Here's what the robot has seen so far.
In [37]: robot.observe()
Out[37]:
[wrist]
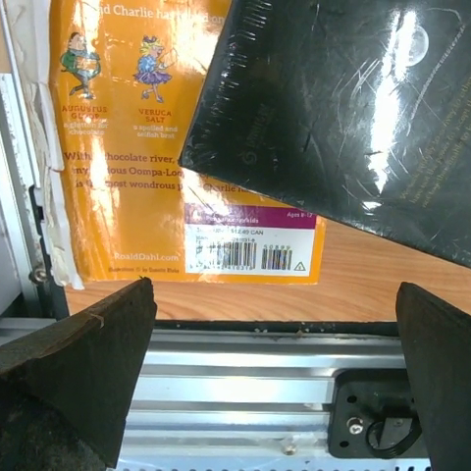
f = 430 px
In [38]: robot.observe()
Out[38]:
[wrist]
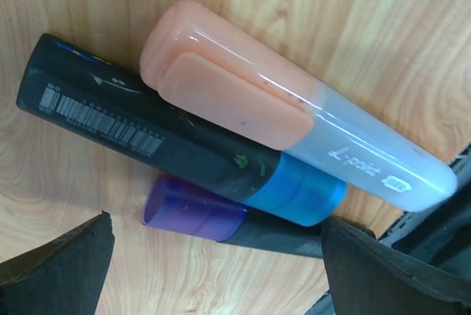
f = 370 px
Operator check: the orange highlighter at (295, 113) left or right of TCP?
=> right
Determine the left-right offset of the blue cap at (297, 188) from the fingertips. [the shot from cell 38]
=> 3 cm right
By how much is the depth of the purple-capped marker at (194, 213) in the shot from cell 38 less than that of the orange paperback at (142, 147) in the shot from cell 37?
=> 5 cm
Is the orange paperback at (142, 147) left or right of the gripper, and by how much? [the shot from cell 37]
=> 6 cm left
